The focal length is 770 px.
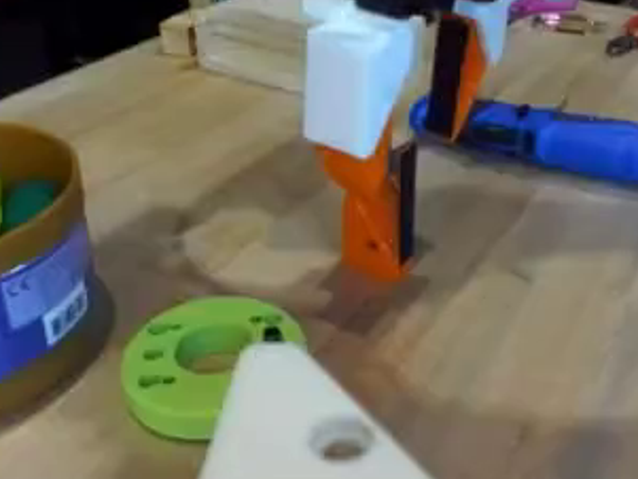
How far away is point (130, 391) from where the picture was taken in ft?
1.228

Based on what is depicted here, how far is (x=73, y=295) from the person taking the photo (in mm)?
388

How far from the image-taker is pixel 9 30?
3442 millimetres

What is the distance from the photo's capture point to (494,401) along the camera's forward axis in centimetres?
38.0

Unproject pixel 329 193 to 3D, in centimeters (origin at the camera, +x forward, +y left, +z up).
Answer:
(55.7, -0.9, 3.3)

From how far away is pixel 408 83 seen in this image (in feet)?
2.367

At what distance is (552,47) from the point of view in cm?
80.0

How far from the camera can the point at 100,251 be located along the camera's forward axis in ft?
1.669

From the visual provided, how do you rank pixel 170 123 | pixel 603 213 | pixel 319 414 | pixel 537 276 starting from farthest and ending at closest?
pixel 170 123 > pixel 603 213 > pixel 537 276 > pixel 319 414

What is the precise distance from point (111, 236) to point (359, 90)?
227 millimetres

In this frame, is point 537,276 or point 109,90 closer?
point 537,276

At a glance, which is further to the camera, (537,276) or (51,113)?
(51,113)

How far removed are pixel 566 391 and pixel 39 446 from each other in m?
0.253

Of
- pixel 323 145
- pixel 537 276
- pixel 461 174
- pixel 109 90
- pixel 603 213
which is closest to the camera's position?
pixel 323 145

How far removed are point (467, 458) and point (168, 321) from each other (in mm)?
169

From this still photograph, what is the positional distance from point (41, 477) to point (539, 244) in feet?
1.023

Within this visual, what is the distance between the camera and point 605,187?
0.551 m

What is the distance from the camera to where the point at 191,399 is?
14.44 inches

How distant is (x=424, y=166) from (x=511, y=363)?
221mm

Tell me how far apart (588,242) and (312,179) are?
0.205 m

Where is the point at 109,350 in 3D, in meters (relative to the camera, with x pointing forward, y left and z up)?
(0.429, 0.108, -0.059)

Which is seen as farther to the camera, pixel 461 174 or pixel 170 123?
pixel 170 123

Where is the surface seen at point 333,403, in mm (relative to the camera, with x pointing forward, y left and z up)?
(146, -3, -31)
